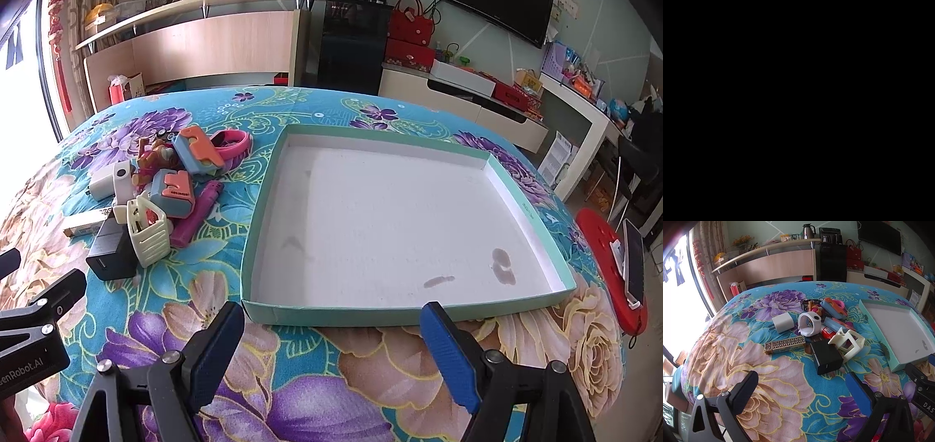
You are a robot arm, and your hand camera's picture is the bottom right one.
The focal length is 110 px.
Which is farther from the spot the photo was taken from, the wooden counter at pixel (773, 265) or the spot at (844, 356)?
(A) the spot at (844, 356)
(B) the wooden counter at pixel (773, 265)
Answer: B
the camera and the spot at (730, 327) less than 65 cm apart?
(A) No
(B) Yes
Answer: B
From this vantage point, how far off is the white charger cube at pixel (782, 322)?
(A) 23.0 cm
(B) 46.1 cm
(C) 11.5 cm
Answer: A
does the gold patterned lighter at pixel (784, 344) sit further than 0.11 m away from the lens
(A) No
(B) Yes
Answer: B
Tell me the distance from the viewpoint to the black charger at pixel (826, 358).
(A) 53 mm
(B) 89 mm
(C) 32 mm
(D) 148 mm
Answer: D
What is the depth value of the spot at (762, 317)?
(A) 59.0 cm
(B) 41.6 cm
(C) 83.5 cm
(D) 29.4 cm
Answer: D
